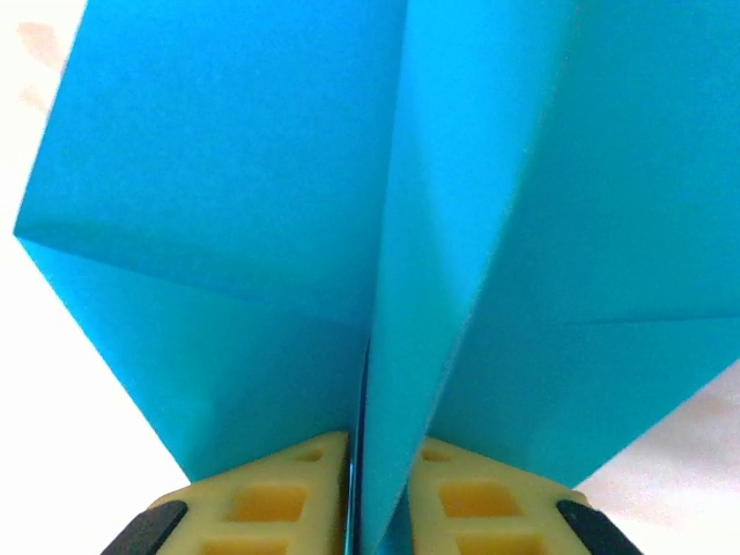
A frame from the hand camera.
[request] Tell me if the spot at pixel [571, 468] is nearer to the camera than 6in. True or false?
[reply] true
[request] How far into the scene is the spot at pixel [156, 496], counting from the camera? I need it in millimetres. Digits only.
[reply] 115
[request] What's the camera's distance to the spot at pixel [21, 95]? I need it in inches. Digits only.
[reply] 3.4
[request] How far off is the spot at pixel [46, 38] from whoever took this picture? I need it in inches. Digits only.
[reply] 3.3
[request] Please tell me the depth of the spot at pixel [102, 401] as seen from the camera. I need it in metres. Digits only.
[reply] 0.109
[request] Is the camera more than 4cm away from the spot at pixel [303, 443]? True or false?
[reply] true
